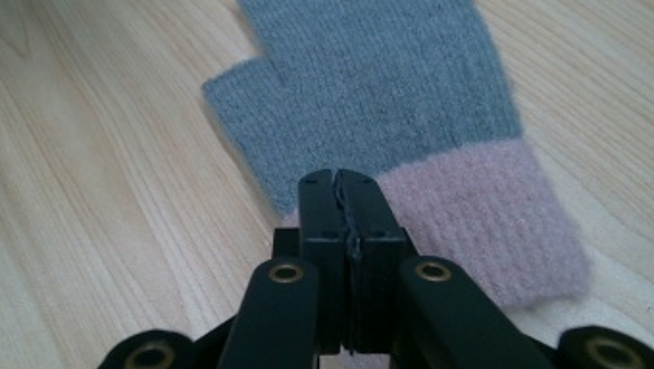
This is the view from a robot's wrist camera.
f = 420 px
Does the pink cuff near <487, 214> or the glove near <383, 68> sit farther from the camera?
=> the glove
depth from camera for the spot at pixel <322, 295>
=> 7.8 cm
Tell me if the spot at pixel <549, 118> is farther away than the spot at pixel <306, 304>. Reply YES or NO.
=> YES
